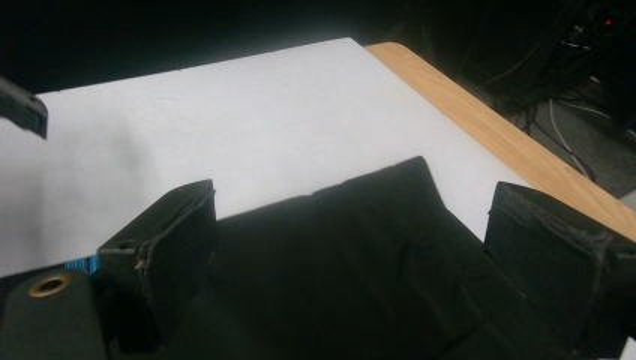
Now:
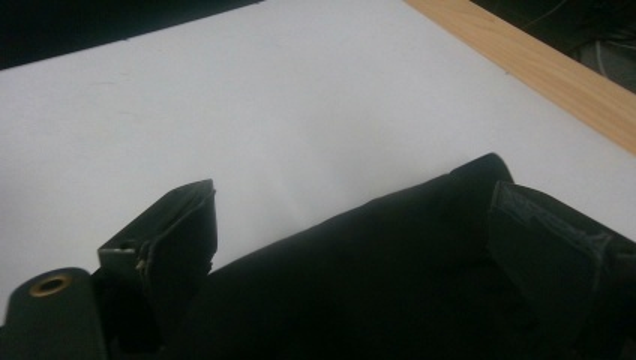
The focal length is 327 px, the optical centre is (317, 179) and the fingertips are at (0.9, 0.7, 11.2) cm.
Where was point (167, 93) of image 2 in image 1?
[212, 108]
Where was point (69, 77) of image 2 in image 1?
[142, 92]
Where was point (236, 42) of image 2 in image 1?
[259, 78]
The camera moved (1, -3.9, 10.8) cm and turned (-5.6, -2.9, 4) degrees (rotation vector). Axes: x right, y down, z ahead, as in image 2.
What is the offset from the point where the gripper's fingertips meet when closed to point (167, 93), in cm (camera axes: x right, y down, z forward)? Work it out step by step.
Match in image 1: (212, 108)
Lens distortion: small
With the camera's turn undone = (212, 108) rotated by (5.6, 2.9, -4) degrees = (222, 82)
Shift in x = 222 - 167 = 55 px
Pixels from centre = 222 - 317 = -95 px
Depth = (focal length * move right - pixels from centre * move ahead) / shift = (327 * 1 - (-95) * 10.8) / 55 = (327 - (-1026)) / 55 = 1353 / 55 = 24.6 cm
Right of the camera = (x - centre x) * depth / focal length = (167 - 317) * 24.6 / 327 = -11.3 cm
Down from the camera = (y - centre y) * depth / focal length = (93 - 179) * 24.6 / 327 = -6.5 cm
From the fingertips = (right, down, depth) - fingertips = (-11.3, -6.5, 24.6) - (0.9, 0.7, 11.2) = (-12.2, -7.2, 13.4) cm
Between the fingers? no
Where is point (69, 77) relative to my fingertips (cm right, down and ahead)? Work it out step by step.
Match in image 1: (142, 92)
Lens distortion: small
With the camera's turn undone = (142, 92) rotated by (5.6, 2.9, -4) degrees = (151, 72)
Shift in x = 151 - 69 = 82 px
Pixels from centre = 151 - 317 = -166 px
Depth = (focal length * move right - pixels from centre * move ahead) / shift = (327 * 1 - (-166) * 10.8) / 82 = (327 - (-1792.8)) / 82 = 2119.8 / 82 = 25.9 cm
Right of the camera ~ -19.8 cm
Down from the camera ~ -8.2 cm
From the fingertips = (right, down, depth) - fingertips = (-19.8, -8.2, 25.9) - (0.9, 0.7, 11.2) = (-20.7, -8.9, 14.7) cm
Between the fingers? no
